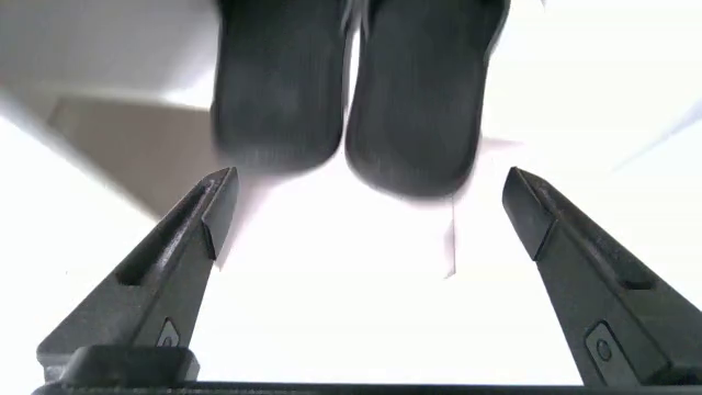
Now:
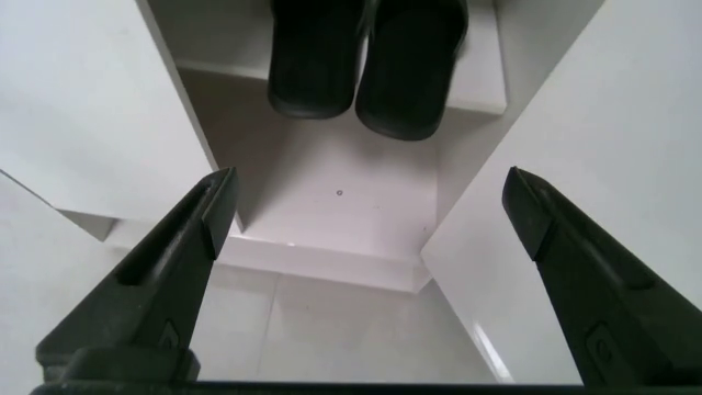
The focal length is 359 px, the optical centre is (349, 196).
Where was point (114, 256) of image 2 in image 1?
[78, 293]
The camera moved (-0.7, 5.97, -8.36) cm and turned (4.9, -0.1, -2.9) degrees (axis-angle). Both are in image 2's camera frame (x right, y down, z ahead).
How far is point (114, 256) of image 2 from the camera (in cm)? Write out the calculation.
Match in image 1: (78, 293)
Lens distortion: small
With the camera's turn undone = (78, 293) rotated by (-4.9, 0.1, 2.9) degrees = (67, 312)
Parallax in y = 312 - 256 = 56 px
Pixels from centre = 312 - 196 = 116 px
Depth = (focal length * move down - pixels from centre * move ahead) / parallax = (359 * 5.97 - 116 * (-8.36)) / 56 = (2143.23 - (-969.76)) / 56 = 3112.99 / 56 = 55.6 cm
